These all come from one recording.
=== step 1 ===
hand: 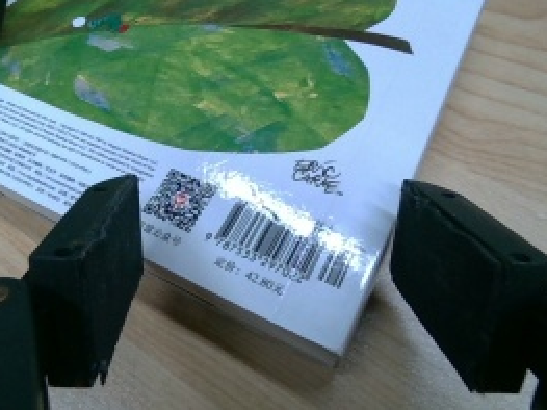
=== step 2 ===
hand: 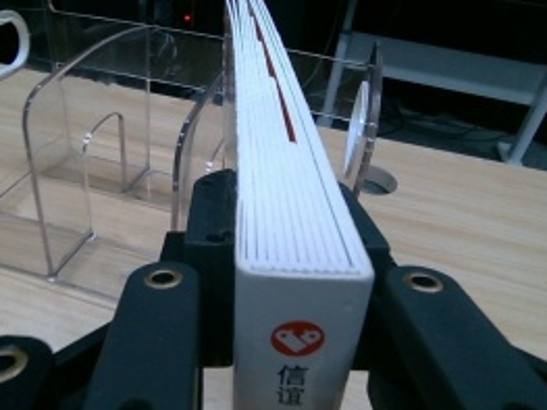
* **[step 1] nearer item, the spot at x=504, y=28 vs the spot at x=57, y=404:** The spot at x=57, y=404.
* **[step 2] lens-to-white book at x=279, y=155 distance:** 92mm.
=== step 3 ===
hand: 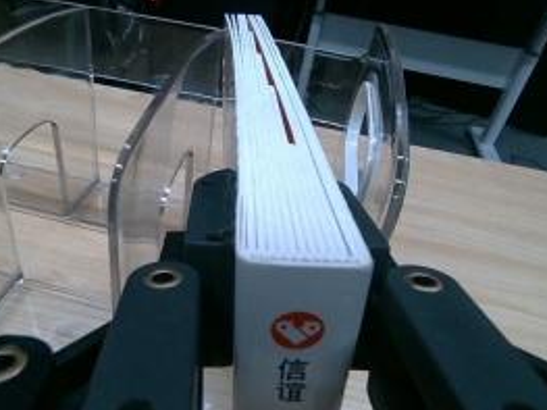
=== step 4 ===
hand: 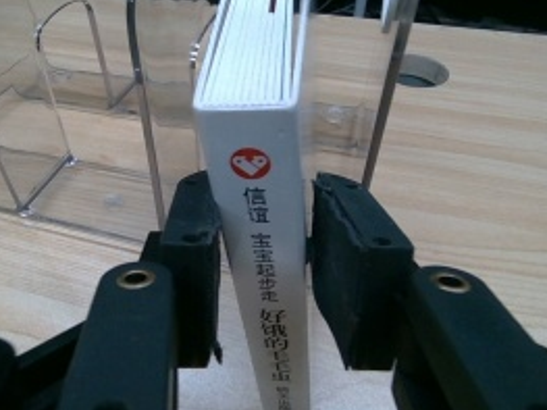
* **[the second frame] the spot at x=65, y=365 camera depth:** 62mm.
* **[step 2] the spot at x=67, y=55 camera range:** 325mm.
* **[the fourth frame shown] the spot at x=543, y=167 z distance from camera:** 265mm.
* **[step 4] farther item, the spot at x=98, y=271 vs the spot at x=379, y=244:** The spot at x=98, y=271.
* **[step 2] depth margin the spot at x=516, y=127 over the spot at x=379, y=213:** 1579mm.
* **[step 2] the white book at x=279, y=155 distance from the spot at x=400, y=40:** 1795mm.
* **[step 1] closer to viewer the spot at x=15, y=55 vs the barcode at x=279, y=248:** The barcode at x=279, y=248.
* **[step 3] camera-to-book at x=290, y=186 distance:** 83mm.
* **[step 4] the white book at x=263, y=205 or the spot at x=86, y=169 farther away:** The spot at x=86, y=169.
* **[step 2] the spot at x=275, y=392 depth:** 78mm.
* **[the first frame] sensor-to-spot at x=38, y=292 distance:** 62mm.
